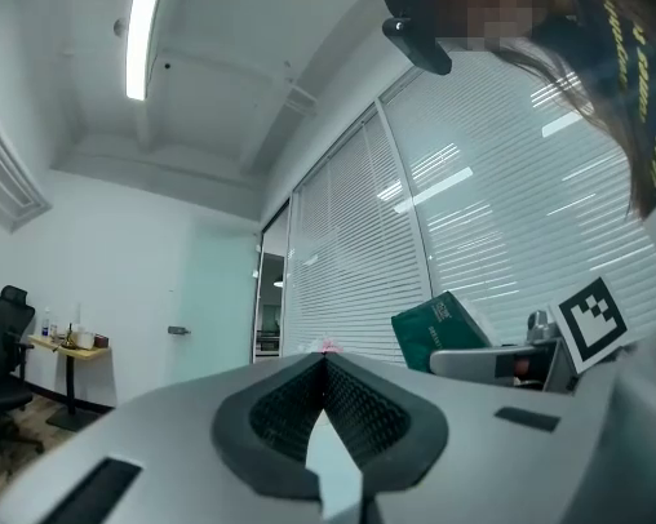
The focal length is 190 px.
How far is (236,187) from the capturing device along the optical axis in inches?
103.52

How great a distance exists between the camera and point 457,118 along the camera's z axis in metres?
0.598

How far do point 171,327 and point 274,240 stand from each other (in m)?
1.711

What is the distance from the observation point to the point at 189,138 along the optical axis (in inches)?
85.34

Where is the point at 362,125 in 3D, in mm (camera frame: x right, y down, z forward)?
(235, -920, 1150)

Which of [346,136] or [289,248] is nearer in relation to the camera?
[346,136]

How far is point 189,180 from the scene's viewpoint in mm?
2216

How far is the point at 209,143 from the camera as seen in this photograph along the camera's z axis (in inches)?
92.18

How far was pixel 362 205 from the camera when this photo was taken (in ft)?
3.274

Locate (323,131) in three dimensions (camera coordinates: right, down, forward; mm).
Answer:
(-36, -1202, 1586)

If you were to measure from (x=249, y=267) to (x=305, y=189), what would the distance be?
125.1 cm

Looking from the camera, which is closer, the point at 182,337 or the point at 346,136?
the point at 346,136

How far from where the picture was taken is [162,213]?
1.860 metres

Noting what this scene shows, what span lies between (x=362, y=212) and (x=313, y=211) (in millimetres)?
558

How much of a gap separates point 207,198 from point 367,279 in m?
2.508

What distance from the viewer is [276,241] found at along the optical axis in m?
2.768

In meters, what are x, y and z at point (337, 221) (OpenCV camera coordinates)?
(0.058, -0.244, 1.152)

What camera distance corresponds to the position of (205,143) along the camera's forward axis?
2.326 m

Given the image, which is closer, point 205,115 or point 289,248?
point 289,248

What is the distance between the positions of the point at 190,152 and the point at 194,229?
4.339 ft

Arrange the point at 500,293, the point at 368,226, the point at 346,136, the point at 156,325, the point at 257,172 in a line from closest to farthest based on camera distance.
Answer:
the point at 500,293 → the point at 368,226 → the point at 346,136 → the point at 156,325 → the point at 257,172

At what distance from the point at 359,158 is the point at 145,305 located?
2.410m

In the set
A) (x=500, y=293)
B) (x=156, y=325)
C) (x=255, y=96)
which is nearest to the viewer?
(x=500, y=293)
